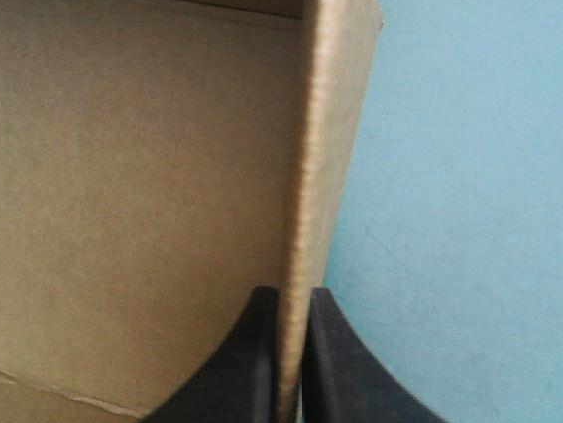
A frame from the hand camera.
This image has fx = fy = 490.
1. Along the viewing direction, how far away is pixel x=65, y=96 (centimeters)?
17.3
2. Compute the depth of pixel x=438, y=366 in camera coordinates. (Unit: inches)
12.5
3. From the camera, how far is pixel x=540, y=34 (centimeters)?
36.6
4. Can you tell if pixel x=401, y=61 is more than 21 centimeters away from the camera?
yes
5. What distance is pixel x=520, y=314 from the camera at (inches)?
12.7
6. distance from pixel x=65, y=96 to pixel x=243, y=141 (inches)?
2.5
